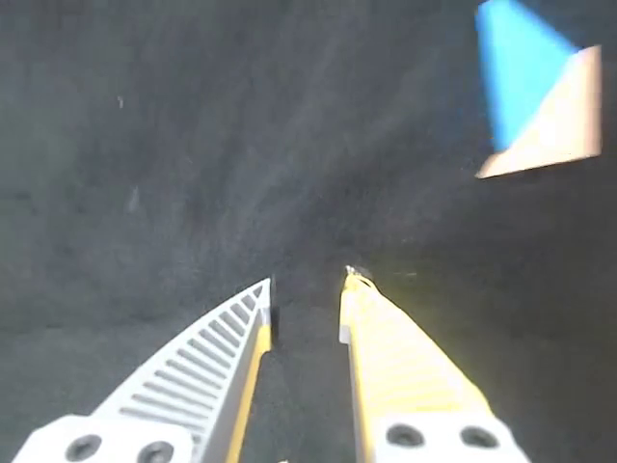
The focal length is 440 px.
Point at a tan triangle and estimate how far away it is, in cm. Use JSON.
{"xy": [554, 134], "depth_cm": 16.2}
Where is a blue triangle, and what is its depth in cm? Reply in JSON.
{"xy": [521, 71], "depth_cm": 15.8}
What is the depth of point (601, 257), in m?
0.172
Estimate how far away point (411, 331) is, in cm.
10.3
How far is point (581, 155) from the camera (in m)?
0.163
